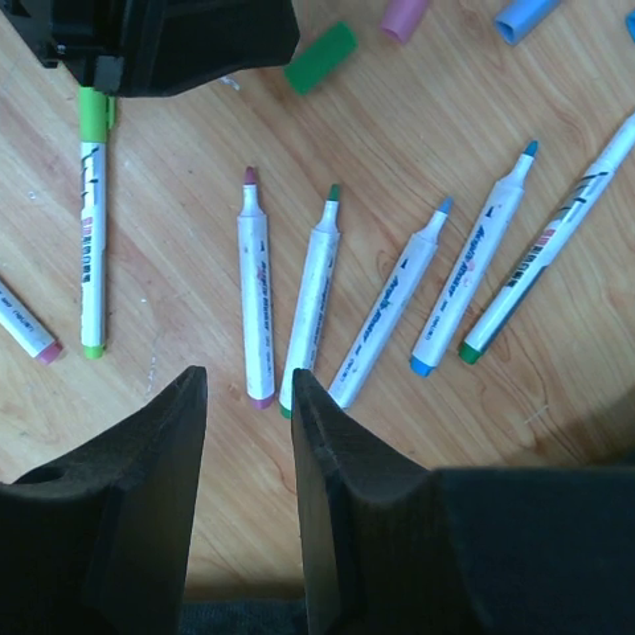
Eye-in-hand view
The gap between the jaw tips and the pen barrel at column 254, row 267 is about 0.089 m.
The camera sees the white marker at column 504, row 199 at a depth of 0.216 m.
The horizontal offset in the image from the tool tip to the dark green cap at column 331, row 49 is 0.031 m to the right.
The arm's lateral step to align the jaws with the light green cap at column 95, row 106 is 0.066 m to the left.
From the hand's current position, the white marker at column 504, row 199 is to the right.
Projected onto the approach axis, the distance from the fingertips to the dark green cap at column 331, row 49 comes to 0.131 m.
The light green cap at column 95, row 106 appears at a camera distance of 0.214 m.
